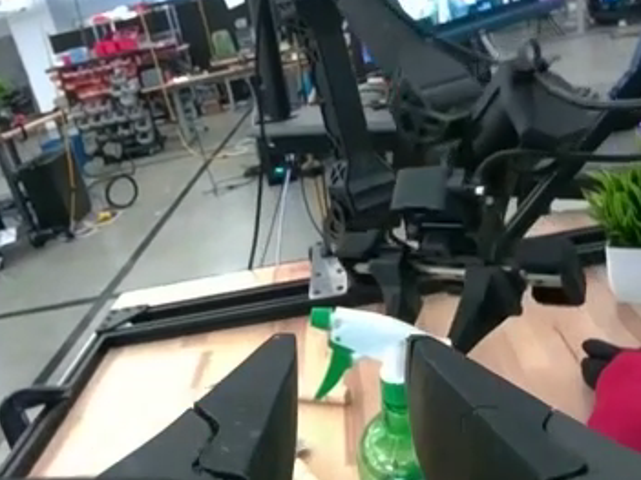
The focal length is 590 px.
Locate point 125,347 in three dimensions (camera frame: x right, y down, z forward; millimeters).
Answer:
(-259, 142, 769)

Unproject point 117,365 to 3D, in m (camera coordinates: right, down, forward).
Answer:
(-0.254, 0.157, 0.726)

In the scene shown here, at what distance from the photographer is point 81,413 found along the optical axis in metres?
0.64

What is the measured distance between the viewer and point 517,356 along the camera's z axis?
0.58 meters

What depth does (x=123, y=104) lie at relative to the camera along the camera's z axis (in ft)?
17.02

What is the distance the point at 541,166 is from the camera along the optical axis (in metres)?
0.45

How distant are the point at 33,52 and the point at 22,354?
3.15 meters

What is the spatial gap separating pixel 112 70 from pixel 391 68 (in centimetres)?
505.0

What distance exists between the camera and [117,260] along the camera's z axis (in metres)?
3.62

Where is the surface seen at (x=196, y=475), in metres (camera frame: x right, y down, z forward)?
(-0.012, 0.024, 0.058)

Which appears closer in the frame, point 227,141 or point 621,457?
point 621,457

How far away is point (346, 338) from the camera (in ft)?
1.29

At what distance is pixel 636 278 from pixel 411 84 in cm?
31.3

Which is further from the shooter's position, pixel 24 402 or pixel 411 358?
pixel 24 402

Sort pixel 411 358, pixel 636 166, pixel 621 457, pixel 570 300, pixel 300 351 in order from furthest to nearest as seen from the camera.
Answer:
pixel 300 351, pixel 636 166, pixel 570 300, pixel 411 358, pixel 621 457

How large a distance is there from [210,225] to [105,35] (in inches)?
88.19

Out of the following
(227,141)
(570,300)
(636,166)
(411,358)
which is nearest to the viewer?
(411,358)

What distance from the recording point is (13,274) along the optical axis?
3759 mm

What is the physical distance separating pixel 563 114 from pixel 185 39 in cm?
510.7

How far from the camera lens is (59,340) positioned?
2.76 m

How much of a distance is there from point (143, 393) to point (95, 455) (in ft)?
0.32

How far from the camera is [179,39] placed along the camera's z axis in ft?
16.59

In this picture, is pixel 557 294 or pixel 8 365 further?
pixel 8 365
